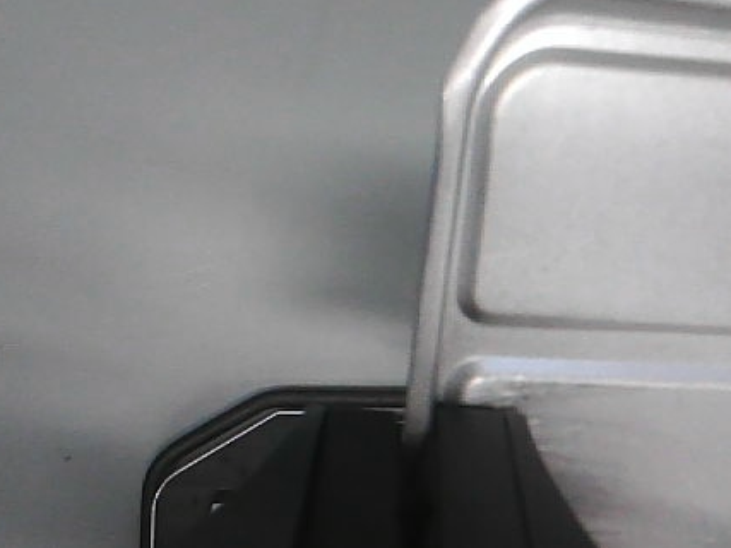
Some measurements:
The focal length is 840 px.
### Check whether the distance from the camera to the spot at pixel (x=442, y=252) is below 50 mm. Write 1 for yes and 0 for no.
0

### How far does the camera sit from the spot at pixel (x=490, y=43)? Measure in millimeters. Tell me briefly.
Somewhere near 111 mm.

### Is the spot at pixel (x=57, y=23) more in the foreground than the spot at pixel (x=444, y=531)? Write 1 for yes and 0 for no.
0

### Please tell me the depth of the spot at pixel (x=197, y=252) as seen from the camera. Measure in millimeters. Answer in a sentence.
Its depth is about 955 mm.

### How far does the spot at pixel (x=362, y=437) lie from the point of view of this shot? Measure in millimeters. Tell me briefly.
About 108 mm.

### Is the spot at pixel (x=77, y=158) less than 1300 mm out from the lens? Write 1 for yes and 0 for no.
1

